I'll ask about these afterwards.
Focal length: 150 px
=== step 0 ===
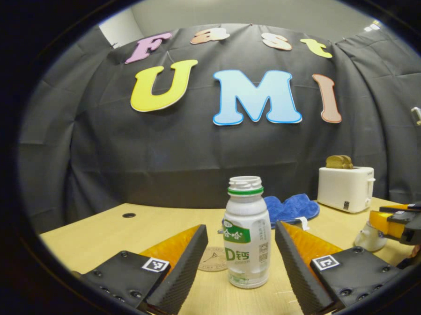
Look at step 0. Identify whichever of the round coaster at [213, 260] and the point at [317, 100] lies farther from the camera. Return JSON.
{"result": "point at [317, 100]"}

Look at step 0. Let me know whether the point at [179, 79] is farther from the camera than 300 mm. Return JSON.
{"result": true}

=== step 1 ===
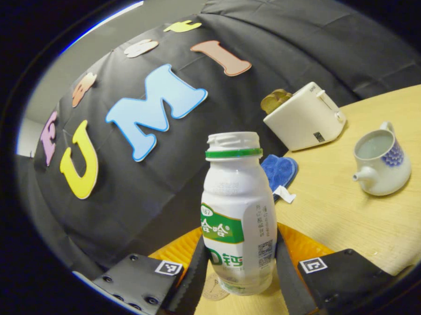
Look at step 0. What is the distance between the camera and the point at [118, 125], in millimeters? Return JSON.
{"result_mm": 608}

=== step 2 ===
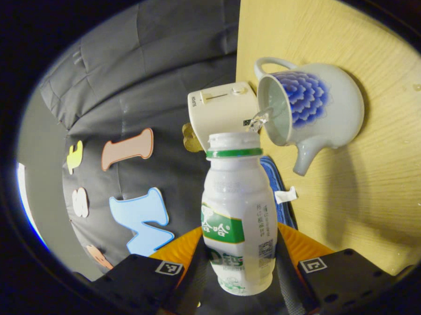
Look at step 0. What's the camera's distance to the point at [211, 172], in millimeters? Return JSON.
{"result_mm": 569}

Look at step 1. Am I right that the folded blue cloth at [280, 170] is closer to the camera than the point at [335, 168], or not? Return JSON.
{"result": false}

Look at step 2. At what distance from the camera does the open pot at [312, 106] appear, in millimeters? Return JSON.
{"result_mm": 69}

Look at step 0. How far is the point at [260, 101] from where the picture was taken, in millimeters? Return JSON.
{"result_mm": 554}

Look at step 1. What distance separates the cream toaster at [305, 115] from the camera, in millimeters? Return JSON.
{"result_mm": 303}

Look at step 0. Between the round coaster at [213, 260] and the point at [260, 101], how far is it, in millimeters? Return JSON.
{"result_mm": 629}

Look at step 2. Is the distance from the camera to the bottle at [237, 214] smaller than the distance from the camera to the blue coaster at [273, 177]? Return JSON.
{"result": true}

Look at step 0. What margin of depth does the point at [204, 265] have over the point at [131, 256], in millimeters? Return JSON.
{"result_mm": 151}

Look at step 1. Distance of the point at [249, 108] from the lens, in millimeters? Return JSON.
{"result_mm": 520}

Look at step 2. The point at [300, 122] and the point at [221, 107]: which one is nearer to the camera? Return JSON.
{"result": "point at [300, 122]"}

